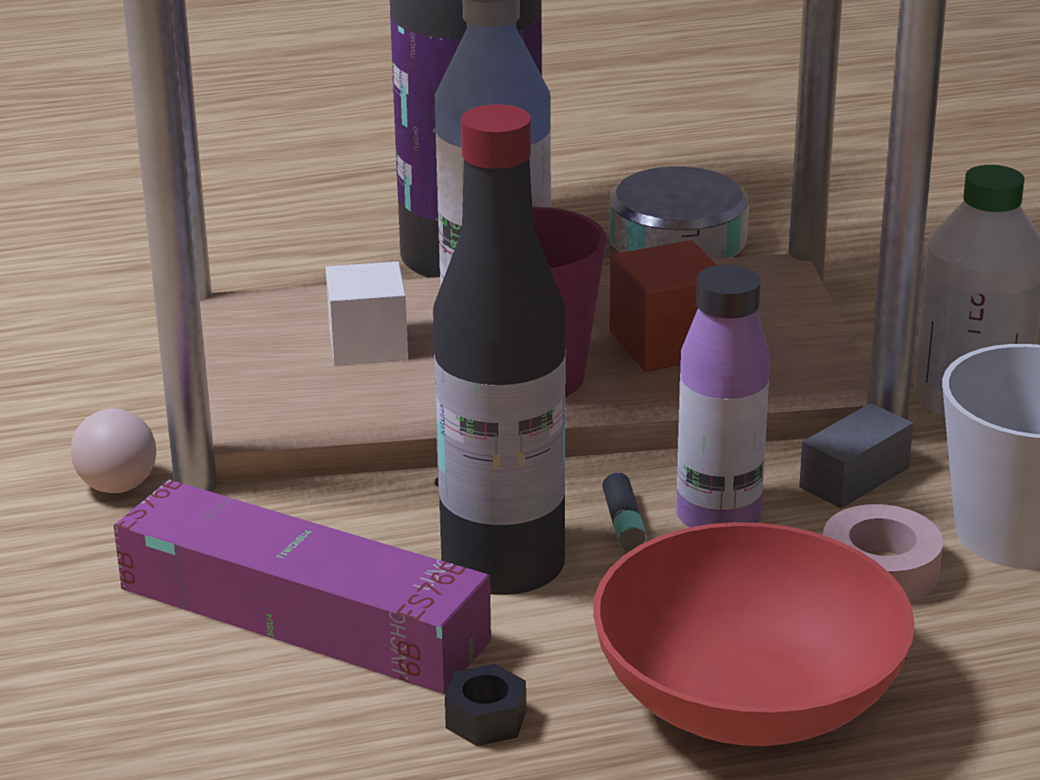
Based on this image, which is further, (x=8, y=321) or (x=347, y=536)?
(x=8, y=321)

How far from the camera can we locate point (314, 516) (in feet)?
3.605

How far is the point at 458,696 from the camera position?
946 mm

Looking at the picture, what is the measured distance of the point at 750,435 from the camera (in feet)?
3.465

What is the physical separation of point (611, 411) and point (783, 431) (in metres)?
0.091

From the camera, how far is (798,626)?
1.000 meters

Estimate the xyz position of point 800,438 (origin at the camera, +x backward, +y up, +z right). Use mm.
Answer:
(-1157, -26, 148)

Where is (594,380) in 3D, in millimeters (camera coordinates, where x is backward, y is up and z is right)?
(-1178, 5, 40)

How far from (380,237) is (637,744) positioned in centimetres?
51.1

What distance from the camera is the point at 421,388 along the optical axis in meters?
1.172

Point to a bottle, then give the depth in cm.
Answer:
[723,402], 104.2 cm

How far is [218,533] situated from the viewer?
3.341 ft

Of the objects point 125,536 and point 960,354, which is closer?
point 125,536

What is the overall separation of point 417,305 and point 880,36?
0.563 m

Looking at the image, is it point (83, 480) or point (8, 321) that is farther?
point (8, 321)

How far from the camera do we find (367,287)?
1186 millimetres

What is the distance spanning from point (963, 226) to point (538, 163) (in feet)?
0.744

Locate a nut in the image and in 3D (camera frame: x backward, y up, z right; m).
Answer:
(485, 705), at (-0.940, -0.135, -0.015)

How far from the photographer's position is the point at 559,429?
1.013 m
